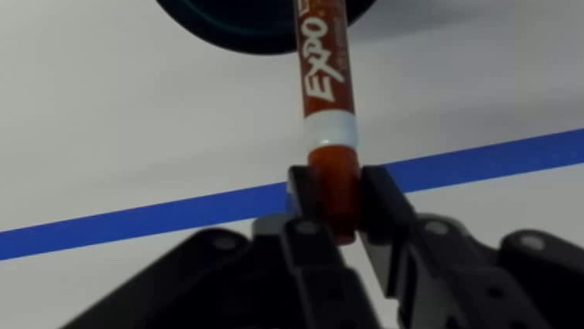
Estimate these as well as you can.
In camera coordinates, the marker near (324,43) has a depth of 190 millimeters.
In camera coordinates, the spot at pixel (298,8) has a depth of 201 millimeters.
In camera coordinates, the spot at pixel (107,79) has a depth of 328 millimeters.
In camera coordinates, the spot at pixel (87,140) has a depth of 349 millimeters.
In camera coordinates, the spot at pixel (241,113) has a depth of 343 millimeters.
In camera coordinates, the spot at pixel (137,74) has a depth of 327 millimeters.
